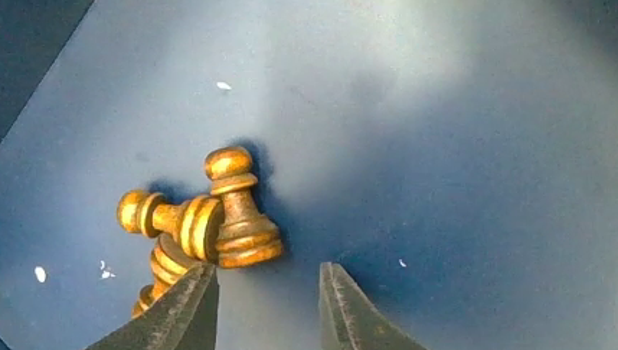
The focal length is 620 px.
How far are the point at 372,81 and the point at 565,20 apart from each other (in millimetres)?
41

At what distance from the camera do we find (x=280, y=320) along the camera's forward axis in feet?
0.52

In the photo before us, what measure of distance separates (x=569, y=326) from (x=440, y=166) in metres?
0.05

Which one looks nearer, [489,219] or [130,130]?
[489,219]

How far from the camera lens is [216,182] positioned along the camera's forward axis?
0.15 metres

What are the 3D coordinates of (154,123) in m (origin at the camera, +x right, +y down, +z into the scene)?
(-0.039, -0.013, 0.158)

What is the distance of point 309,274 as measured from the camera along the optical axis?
0.15m

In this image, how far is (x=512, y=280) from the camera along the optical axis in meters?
0.14

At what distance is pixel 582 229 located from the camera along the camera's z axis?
13.3 centimetres

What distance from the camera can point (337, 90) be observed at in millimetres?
143

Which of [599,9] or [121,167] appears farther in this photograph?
[121,167]

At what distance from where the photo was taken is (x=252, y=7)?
0.474ft

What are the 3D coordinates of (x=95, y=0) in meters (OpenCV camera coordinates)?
(-0.053, -0.043, 0.156)

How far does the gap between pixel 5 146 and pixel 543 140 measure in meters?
0.14

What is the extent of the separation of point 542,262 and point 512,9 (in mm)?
54

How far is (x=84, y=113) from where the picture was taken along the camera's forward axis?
0.16 m

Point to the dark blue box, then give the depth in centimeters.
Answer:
(546, 136), 13.1 centimeters
